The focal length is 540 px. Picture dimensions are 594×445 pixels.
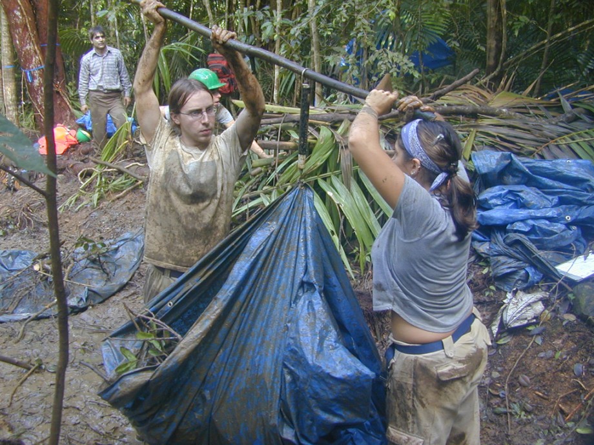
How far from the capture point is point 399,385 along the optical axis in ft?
6.72

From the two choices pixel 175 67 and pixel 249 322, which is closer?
pixel 249 322

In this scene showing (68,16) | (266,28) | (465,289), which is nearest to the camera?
(465,289)

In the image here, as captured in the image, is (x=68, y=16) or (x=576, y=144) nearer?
(x=576, y=144)

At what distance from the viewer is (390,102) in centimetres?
200

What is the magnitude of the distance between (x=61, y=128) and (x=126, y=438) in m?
5.28

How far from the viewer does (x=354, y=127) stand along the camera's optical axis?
6.18 ft

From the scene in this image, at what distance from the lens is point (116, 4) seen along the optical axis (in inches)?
258

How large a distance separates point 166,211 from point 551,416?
231cm

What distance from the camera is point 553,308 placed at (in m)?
3.36

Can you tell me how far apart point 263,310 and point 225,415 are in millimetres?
397

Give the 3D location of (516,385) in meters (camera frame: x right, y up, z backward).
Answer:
(1.26, -0.94, -3.09)

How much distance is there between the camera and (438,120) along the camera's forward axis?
2021 millimetres

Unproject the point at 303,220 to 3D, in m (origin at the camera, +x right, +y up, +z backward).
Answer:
(0.03, 0.01, -2.23)

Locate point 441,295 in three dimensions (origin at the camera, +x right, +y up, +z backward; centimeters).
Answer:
(54, -27, -200)

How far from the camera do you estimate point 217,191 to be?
8.45ft

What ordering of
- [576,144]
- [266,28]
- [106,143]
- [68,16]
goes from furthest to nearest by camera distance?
[68,16] → [106,143] → [266,28] → [576,144]

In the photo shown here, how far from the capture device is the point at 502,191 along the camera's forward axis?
12.4ft

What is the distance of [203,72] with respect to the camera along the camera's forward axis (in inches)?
182

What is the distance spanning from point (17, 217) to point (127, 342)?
14.1ft

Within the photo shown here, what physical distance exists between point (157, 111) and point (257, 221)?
31.4 inches

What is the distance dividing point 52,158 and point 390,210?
2.94 meters
